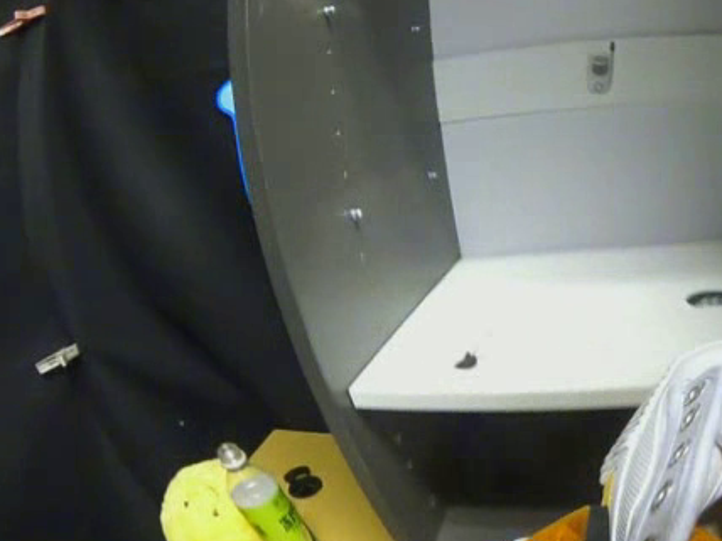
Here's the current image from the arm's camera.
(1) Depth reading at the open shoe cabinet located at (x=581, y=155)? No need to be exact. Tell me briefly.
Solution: Around 47 cm.
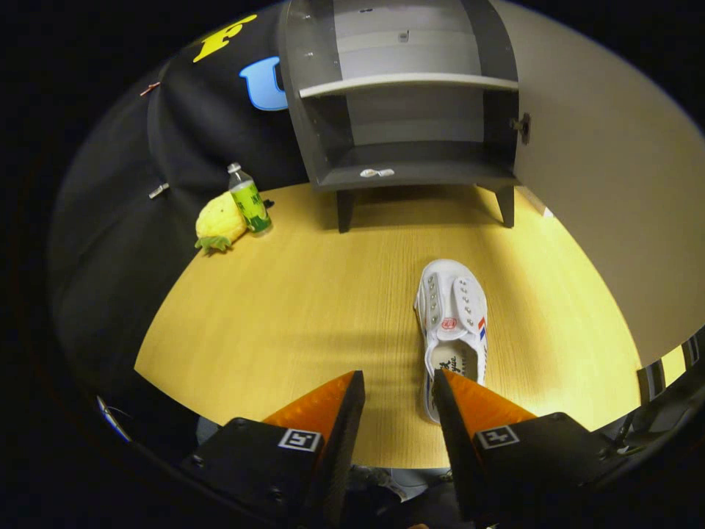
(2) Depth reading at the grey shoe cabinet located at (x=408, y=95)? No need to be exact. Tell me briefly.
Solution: Around 44 cm.
